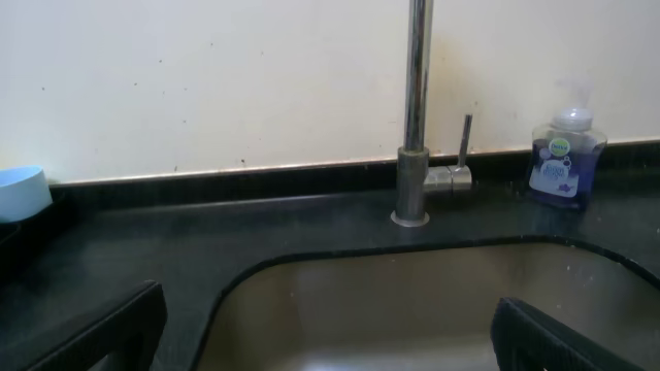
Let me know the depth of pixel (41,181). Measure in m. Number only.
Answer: 0.445
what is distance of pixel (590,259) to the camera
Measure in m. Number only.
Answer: 0.388
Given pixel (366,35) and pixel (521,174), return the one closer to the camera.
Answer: pixel (366,35)
